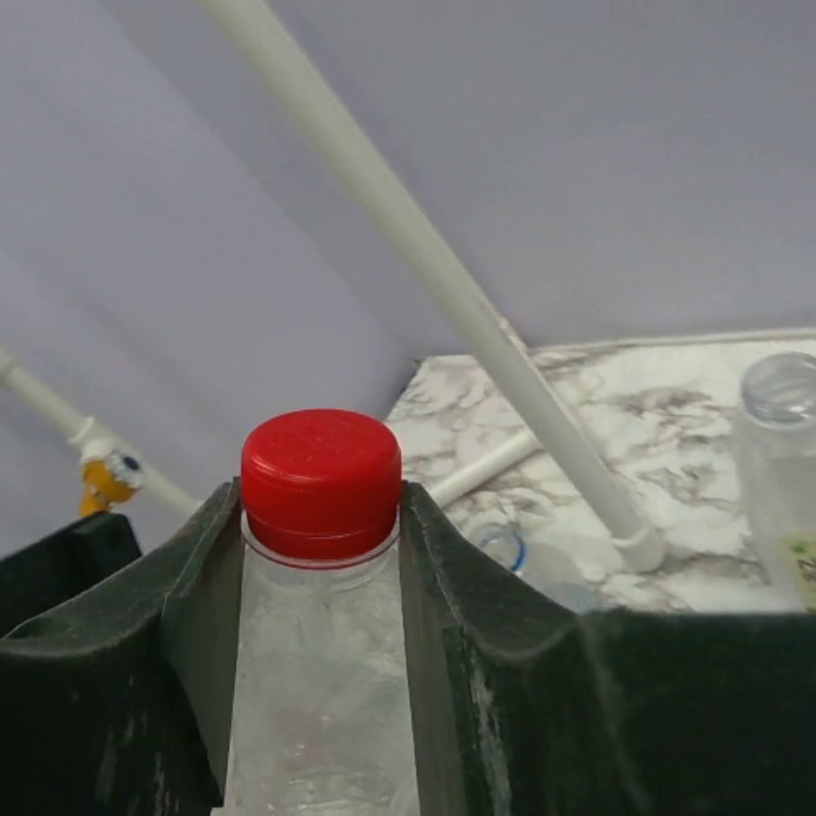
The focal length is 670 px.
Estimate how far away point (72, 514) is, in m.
0.733
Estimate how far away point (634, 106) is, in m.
0.539
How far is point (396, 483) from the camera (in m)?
0.134
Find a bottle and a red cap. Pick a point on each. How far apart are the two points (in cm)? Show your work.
Bottle: pixel (322, 704), depth: about 14.2 cm
Red cap: pixel (322, 471), depth: about 12.5 cm
Gap in the image plane: about 5.1 cm
Depth gap = 14.2 - 12.5 = 1.7 cm
Distance = sqrt(gap in the image plane^2 + depth gap^2) = sqrt(5.1^2 + 1.7^2) = 5.4 cm
